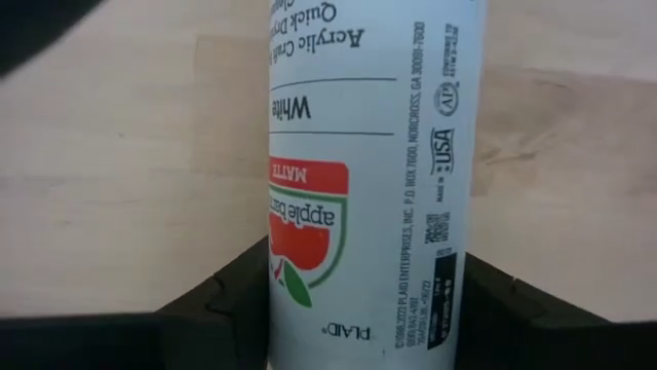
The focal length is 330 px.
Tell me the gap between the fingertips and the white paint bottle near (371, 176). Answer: Around 53 millimetres to the white paint bottle near (371, 176).
